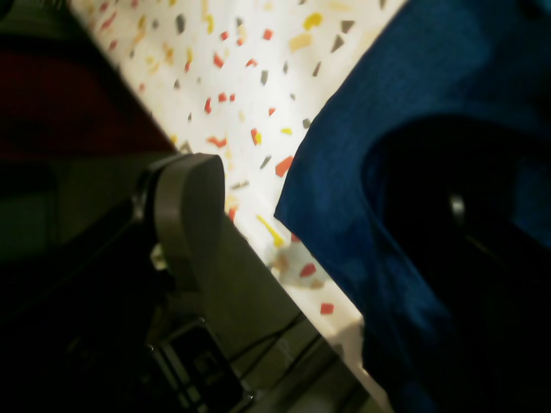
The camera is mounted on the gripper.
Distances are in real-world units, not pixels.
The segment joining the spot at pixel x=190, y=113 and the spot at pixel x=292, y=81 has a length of 109mm.
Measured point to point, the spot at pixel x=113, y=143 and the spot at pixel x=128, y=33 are 523mm apart.
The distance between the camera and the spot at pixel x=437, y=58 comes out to 119mm.
